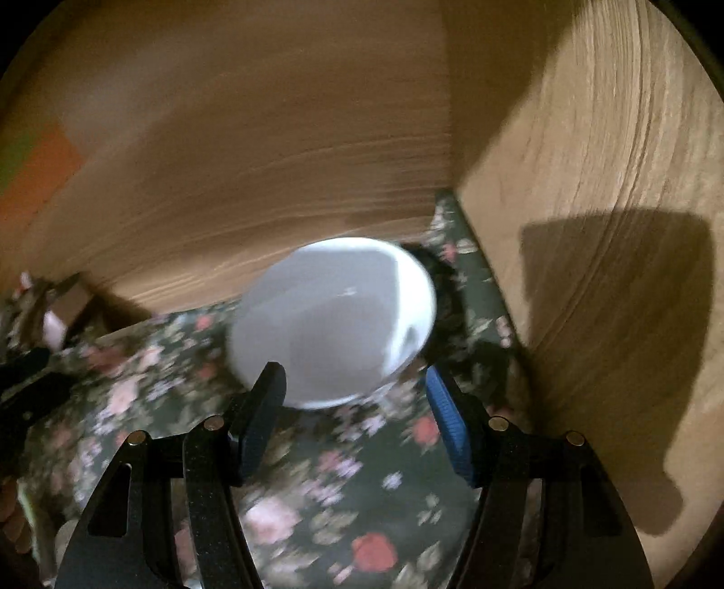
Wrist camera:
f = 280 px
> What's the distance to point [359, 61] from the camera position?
13.4 centimeters
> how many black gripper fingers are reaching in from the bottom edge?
There are two gripper fingers.
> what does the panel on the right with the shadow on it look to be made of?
wood or wood-look laminate
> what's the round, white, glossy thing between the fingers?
a bowl
